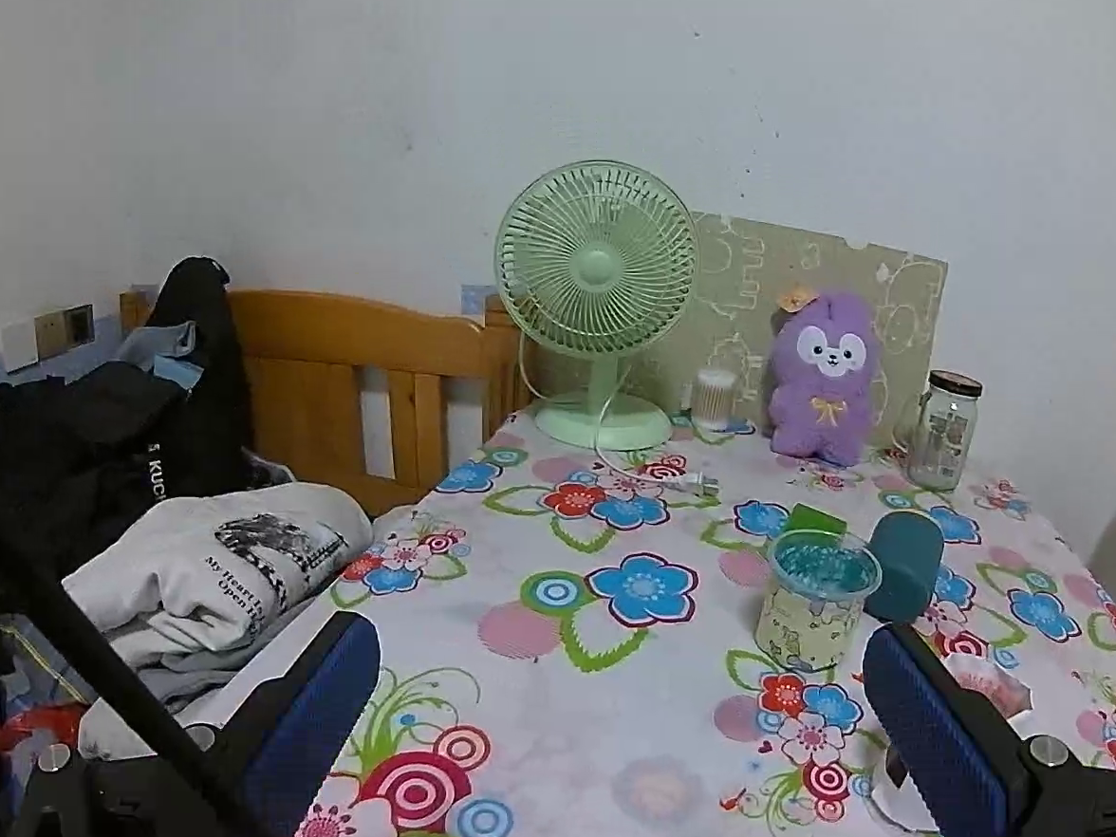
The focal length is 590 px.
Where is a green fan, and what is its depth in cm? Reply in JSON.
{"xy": [598, 244], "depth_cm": 56.7}
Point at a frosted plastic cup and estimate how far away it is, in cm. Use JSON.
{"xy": [809, 617], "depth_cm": 33.6}
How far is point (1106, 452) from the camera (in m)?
0.73
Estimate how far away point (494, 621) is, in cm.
38.1
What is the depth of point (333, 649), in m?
0.09
